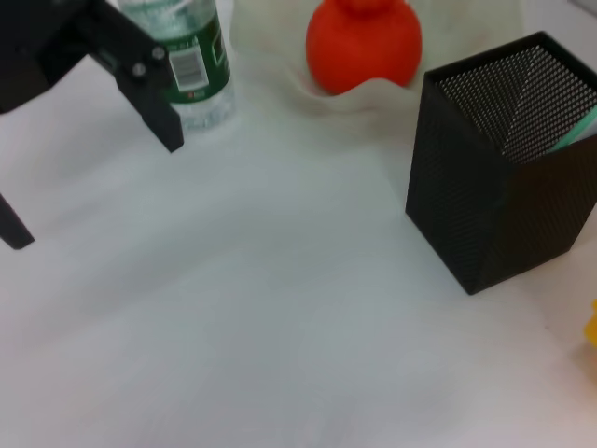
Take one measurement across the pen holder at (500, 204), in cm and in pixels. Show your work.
Physical size: about 12.6 cm
Opposite edges: (501, 47), (501, 280)
Size in pixels = 280 - 47 = 233 px
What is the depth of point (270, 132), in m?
0.418
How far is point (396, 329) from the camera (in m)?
0.315
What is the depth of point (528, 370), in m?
0.297
